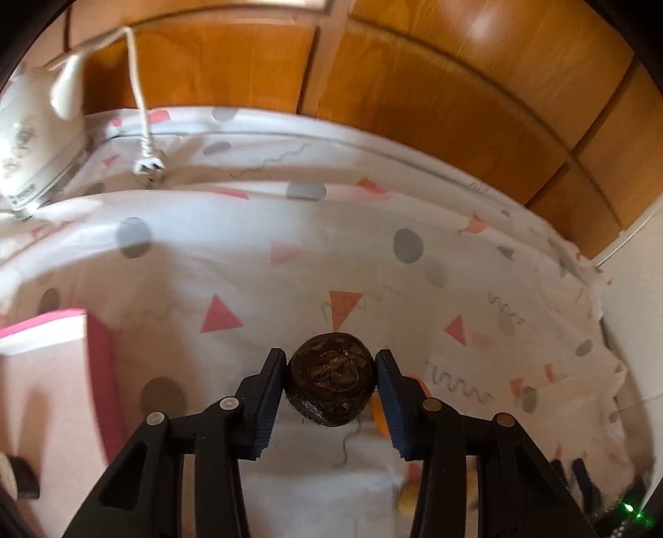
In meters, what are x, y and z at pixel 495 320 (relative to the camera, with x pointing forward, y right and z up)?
(0.211, 0.163, -0.032)

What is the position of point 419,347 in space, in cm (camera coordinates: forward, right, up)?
(17.7, 6.7, -4.4)

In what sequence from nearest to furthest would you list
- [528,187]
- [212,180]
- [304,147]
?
[212,180]
[304,147]
[528,187]

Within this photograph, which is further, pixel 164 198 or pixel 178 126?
pixel 178 126

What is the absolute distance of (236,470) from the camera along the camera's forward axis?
0.049 m

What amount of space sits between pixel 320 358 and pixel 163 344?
0.097 metres

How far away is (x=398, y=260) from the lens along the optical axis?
0.205m

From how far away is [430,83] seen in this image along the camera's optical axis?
0.636ft

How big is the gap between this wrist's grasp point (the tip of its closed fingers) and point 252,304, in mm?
60

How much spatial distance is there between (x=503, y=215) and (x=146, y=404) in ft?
1.416

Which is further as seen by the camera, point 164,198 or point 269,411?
point 164,198

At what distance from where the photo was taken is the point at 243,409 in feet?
0.227

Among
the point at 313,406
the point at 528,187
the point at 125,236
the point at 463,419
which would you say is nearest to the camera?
the point at 463,419

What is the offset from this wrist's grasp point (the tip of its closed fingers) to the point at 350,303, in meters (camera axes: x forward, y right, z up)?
(0.047, 0.015, 0.024)

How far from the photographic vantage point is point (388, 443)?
0.136 meters

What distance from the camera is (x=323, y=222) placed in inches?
7.46

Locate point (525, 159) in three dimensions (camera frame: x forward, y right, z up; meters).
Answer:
(0.247, 0.280, 0.183)

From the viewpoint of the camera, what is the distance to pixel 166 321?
0.133 m

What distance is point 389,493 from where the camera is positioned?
118mm

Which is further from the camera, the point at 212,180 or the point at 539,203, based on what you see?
the point at 539,203

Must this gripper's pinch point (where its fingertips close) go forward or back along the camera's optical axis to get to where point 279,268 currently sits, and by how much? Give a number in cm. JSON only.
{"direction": "forward", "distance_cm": 4.3}

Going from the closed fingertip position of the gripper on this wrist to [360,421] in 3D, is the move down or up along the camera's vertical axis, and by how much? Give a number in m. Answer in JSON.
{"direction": "down", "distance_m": 0.046}

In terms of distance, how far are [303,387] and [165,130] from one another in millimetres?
301

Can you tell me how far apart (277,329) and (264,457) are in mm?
78

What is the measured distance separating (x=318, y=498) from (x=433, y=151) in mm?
365

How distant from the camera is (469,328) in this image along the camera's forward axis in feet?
0.648

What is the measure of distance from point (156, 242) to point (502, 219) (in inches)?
15.41
